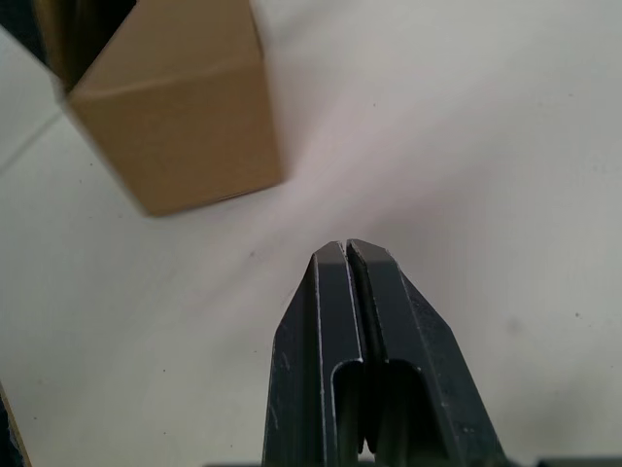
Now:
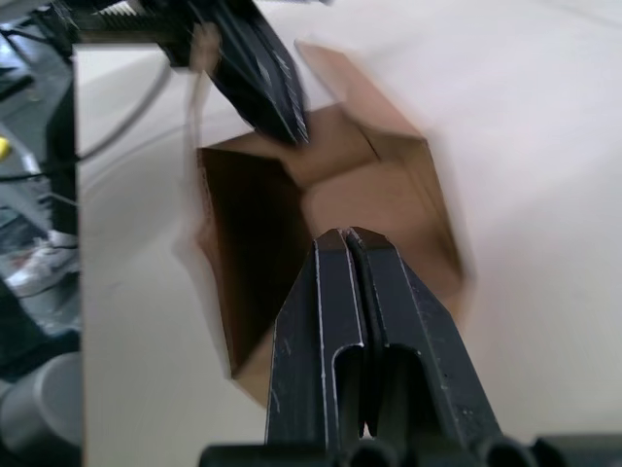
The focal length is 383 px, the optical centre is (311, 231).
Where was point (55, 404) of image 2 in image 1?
out of view
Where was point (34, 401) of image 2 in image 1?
out of view
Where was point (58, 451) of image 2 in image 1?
out of view
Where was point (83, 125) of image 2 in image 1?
out of view
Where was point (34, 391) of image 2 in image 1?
out of view
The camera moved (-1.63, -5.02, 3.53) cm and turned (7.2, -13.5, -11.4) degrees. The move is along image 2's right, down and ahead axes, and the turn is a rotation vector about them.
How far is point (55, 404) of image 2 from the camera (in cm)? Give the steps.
Match in image 1: out of view, so can't triangulate
Estimated depth ≈ 29.6 cm
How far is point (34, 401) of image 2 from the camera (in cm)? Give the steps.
Match in image 1: out of view, so can't triangulate
Estimated depth ≈ 29.2 cm
